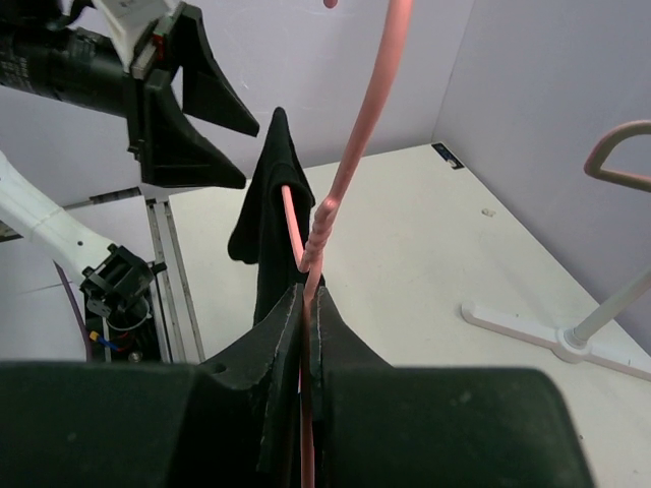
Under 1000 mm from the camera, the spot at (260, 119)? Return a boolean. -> true
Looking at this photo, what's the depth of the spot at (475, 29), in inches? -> The depth is 33.7 in.
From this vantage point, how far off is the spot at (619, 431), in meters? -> I'd estimate 0.587 m.
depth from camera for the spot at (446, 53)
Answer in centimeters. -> The camera is 90.5 cm from the spot at (446, 53).
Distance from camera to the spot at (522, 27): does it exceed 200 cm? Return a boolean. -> false
